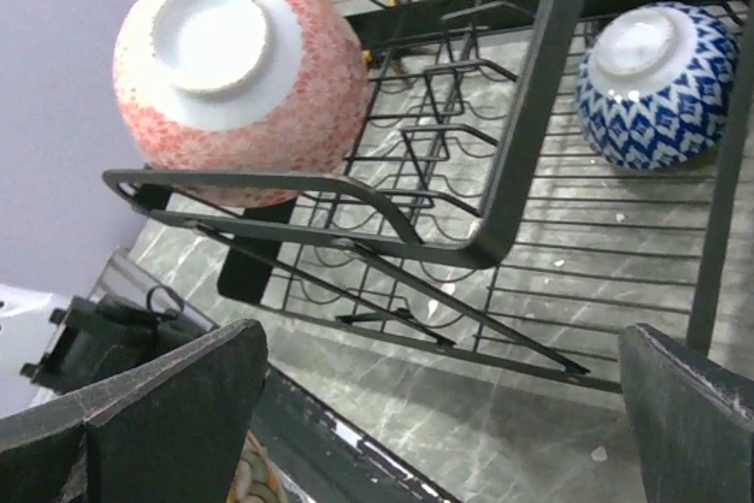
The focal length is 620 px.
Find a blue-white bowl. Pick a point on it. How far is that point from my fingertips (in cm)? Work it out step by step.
Where the fingertips would meet: at (440, 334), depth ≈ 14.9 cm
Blue-white bowl: at (659, 60), depth ≈ 36.3 cm
Forward = object depth − fingertip depth = 36.3 − 14.9 = 21.4 cm
Right of the fingertips ≈ 12.1 cm
Down from the fingertips ≈ -13.5 cm
Distance = √(forward² + right² + down²) = √(21.4² + 12.1² + (-13.5)²) = 28.0 cm
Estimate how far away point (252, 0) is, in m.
0.245
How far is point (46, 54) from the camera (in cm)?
69.2
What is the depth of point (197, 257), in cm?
70.6
